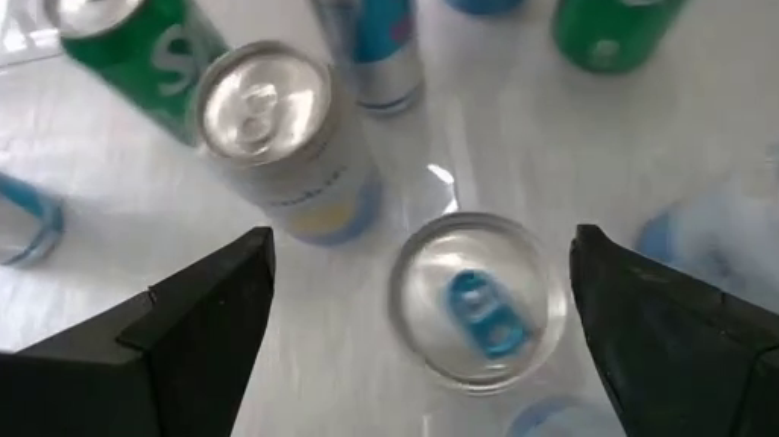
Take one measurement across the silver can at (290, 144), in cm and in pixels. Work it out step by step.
Actual size ≈ 5.5 cm
Edge pixels: (227, 179), (352, 111)
Size in pixels = sqrt((352 - 227)^2 + (179 - 111)^2) = 142 px
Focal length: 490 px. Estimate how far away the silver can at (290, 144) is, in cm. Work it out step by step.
Depth = focal length * actual size / size in pixels = 490 * 5.5 / 142 = 19.0 cm
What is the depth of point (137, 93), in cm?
24.7
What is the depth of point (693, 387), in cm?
6.9
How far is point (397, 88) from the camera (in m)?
0.285
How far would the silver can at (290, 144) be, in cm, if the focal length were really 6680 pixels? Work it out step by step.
Depth = focal length * actual size / size in pixels = 6680 * 5.5 / 142 = 258.7 cm
